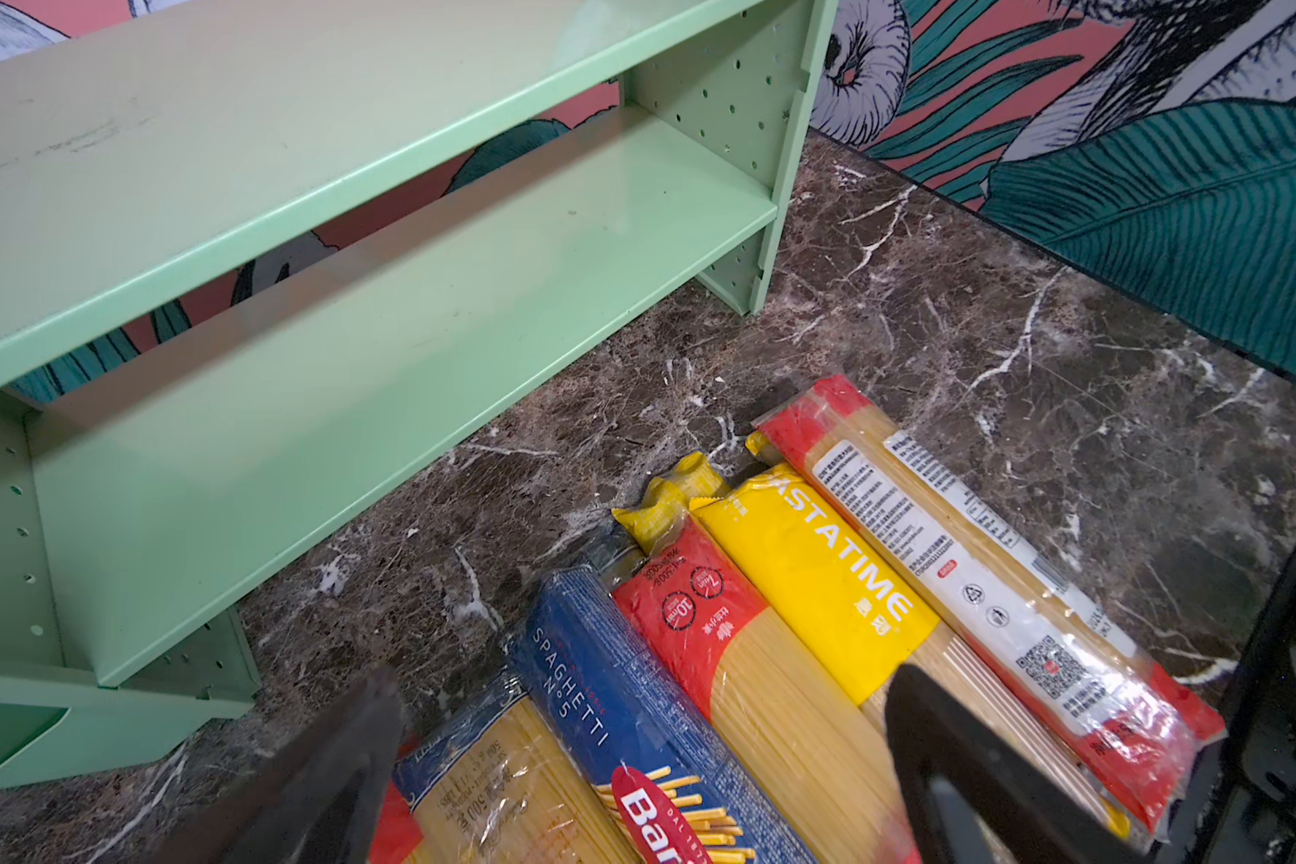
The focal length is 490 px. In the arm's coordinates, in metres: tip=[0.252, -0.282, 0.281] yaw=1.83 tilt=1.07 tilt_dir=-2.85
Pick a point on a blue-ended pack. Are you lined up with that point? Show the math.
Blue-ended pack: pixel (676, 786)
Where the gripper would land, going straight down: (655, 743)
Gap right in the image ~ 0.010 m
Gap up in the image ~ -0.017 m
Image right, in the arm's axes = (cos(yaw), sin(yaw)) = (cos(1.83), sin(1.83)) = (-0.256, 0.967)
Image up, in the arm's axes = (-sin(yaw), cos(yaw)) = (-0.967, -0.256)
Move = gap right * image right + gap up * image up = 0.010 * (-0.256, 0.967) + (-0.017) * (-0.967, -0.256) = (0.014, 0.014) m
New position = tip + move = (0.252, -0.282) + (0.014, 0.014) = (0.266, -0.268) m
Length of the move = sqrt(0.014**2 + 0.014**2) = 0.01980 m
Lined up (within 0.02 m)? 0.01980 < 0.02, so yes
